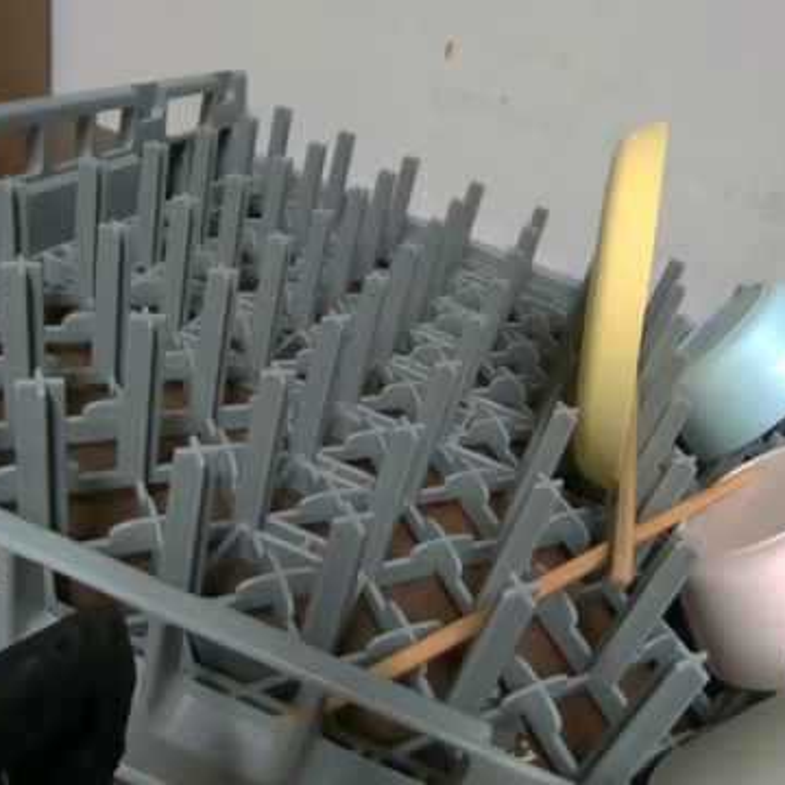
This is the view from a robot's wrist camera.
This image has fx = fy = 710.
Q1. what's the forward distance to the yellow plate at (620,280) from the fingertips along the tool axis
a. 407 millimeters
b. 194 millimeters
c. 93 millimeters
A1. b.

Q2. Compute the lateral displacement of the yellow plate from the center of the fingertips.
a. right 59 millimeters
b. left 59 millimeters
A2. a.

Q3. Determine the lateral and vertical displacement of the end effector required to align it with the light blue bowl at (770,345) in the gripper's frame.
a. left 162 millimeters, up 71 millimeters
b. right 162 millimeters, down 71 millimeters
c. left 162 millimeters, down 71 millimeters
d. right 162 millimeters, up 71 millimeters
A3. b.

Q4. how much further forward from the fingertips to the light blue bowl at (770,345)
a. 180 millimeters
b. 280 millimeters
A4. b.

